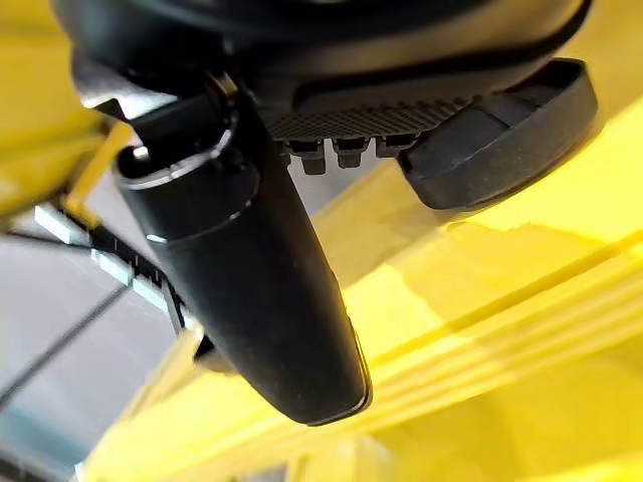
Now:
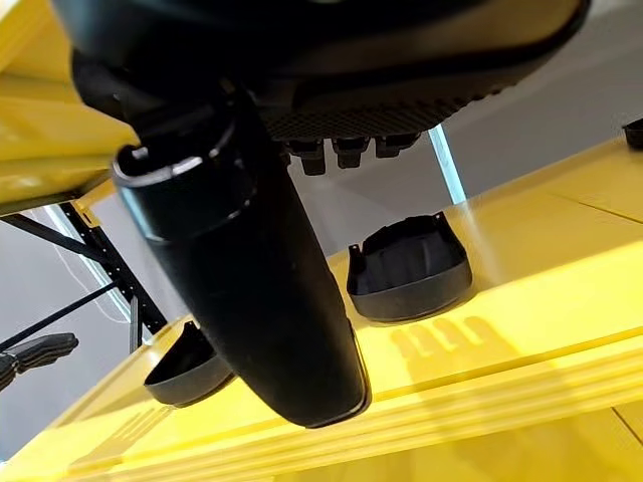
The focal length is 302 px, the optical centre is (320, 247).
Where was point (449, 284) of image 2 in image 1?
[560, 109]
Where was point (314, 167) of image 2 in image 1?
on the gripper
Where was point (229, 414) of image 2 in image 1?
hidden
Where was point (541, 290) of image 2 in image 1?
out of view
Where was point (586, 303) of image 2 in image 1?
out of view
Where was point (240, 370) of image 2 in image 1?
on the gripper
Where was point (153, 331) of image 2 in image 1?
hidden
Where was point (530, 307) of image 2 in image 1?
out of view
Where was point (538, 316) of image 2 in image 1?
out of view
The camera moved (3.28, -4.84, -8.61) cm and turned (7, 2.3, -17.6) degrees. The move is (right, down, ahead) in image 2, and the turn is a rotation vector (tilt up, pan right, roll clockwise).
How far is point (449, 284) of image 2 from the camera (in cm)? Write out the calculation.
Match in image 1: (560, 109)
Lens distortion: small
Corrected for the turn = (560, 109) rotated by (-7, -2.3, 17.6) degrees = (557, 225)
Shift in x = 557 - 449 = 108 px
Pixels from centre = 557 - 320 = 237 px
Depth = (focal length * move right - pixels from centre * move ahead) / shift = (302 * 3.28 - 237 * (-8.61)) / 108 = (990.56 - (-2040.57)) / 108 = 3031.13 / 108 = 28.1 cm
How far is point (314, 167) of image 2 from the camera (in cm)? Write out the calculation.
Match in image 1: it moves with the camera, so can't triangulate
Depth by eye ≈ 15.6 cm
